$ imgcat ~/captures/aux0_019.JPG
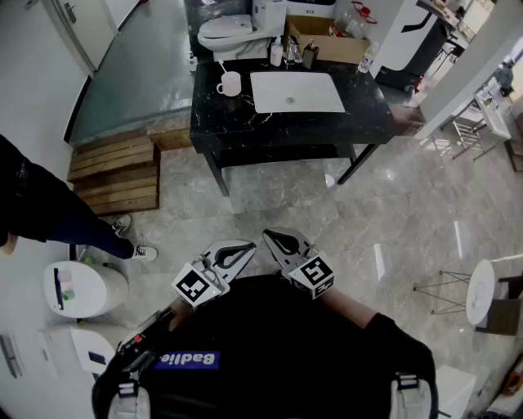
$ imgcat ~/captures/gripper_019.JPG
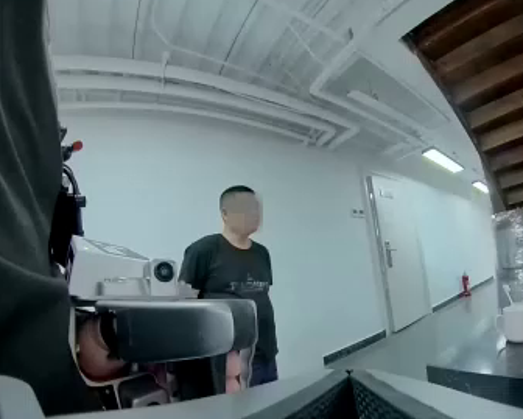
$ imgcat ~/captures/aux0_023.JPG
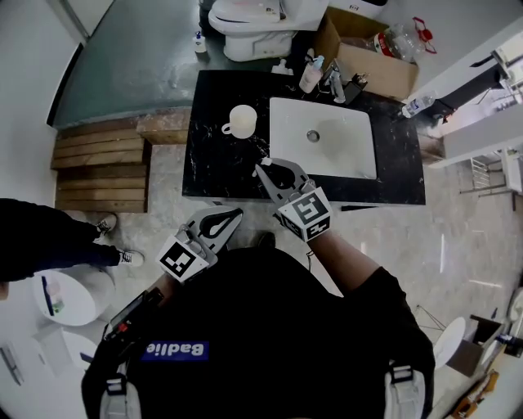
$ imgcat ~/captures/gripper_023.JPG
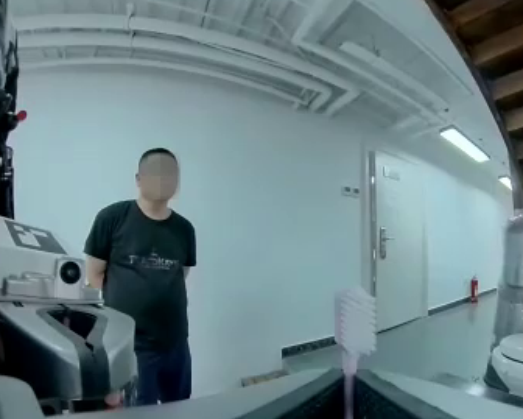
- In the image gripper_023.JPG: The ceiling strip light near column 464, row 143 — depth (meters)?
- The depth is 2.13 metres.
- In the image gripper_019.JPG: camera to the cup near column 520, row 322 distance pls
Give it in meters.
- I'd say 0.30 metres.
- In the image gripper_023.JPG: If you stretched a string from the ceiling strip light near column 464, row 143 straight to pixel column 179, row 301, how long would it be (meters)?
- It's about 3.19 metres.
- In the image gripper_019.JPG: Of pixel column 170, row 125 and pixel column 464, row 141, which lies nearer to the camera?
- Pretty sure it's pixel column 170, row 125.
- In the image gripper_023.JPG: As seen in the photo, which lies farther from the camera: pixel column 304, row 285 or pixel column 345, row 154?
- Pixel column 345, row 154 is deeper.
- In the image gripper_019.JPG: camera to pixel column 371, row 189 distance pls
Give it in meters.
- Somewhere near 2.68 metres.
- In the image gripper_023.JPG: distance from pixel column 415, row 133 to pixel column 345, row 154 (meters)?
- I get 0.99 metres.
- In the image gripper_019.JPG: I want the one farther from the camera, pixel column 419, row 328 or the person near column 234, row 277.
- Pixel column 419, row 328 is further.
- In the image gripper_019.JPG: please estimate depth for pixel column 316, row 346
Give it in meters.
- It's 1.86 metres away.
